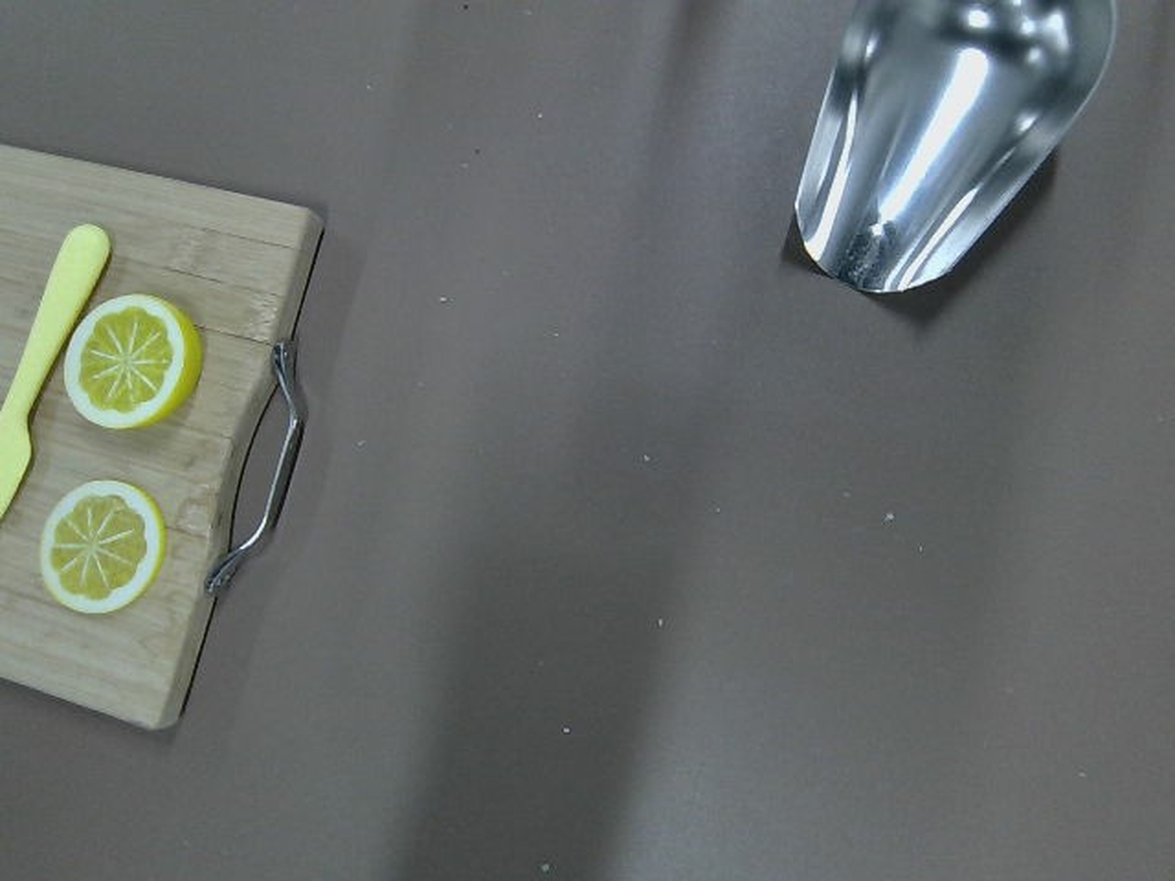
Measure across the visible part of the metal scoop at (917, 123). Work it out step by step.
Physical span ~ 8.7 cm
Edge pixels: (827, 95), (1039, 161)
Span in pixels = sqrt((1039 - 827)**2 + (161 - 95)**2) = 222 px
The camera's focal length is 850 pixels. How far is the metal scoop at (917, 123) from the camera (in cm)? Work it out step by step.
Depth = focal length * physical span / span in pixels = 850 * 8.7 / 222 = 33.3 cm
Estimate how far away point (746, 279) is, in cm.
37.3
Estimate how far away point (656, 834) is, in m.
0.350
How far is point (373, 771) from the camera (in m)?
0.369
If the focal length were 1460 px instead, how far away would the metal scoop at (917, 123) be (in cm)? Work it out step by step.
Depth = focal length * physical span / span in pixels = 1460 * 8.7 / 222 = 57.2 cm
